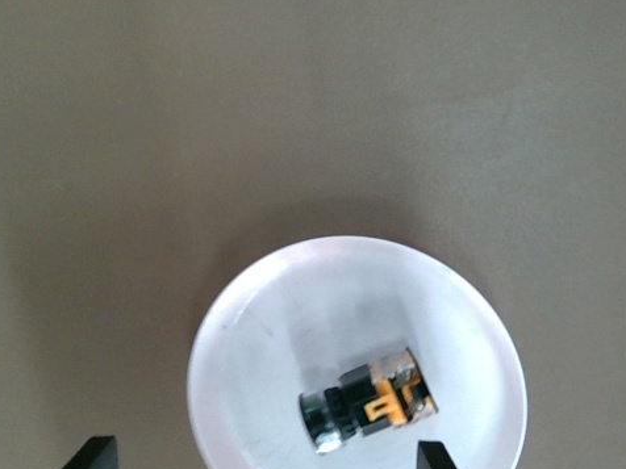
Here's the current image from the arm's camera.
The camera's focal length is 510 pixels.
1. Depth of point (267, 34) from the viewer? Measure in inches.
The camera is 11.3 inches from point (267, 34).
2. Give me the depth of the orange switch seen at (372, 403). Measure in inches.
The orange switch seen at (372, 403) sits about 9.9 inches away.
3. Estimate the distance that separates the orange switch seen at (372, 403) and point (267, 34). Measure in inches.
It's about 8.1 inches.
4. Ranking point (76, 29) and point (614, 438) by distance from the camera, which comes out farther?
Probably point (76, 29).
5. What's the distance between point (506, 88) and point (403, 301)? Measure in inches.
About 4.8 inches.
6. Give me the direct distance from point (91, 329) to point (366, 217). Measure in inches.
Estimated: 7.5 inches.
7. Work out how far point (76, 29) is from point (614, 438). Measure in inches.
Roughly 15.1 inches in a straight line.
